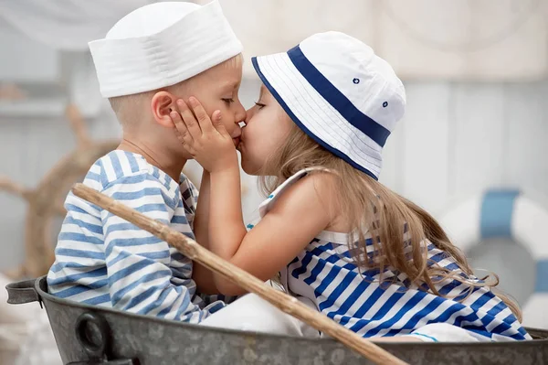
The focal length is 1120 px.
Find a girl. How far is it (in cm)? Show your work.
Location: (335, 199)
Edge pixels: (253, 59), (478, 339)
Span in the image = √((478 - 253)² + (339 - 59)²) = 359 px
True span ≈ 49.5 cm
Distance = focal length × true span / span in the image = 1120 × 49.5 / 359 = 154.4 cm
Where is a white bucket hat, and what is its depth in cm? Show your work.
Location: (338, 96)
Edge pixels: (285, 52), (387, 136)
Span in the image = √((387 - 285)² + (136 - 52)²) = 132 px
True span ≈ 18.5 cm
Distance = focal length × true span / span in the image = 1120 × 18.5 / 132 = 157.0 cm
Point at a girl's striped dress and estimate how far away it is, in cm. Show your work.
Location: (387, 299)
Edge pixels: (259, 213), (530, 338)
Span in the image = √((530 - 259)² + (338 - 213)²) = 298 px
True span ≈ 40.6 cm
Distance = focal length × true span / span in the image = 1120 × 40.6 / 298 = 152.6 cm
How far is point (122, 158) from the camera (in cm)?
150.4
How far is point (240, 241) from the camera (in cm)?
149.9
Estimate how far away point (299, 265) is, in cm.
157.9
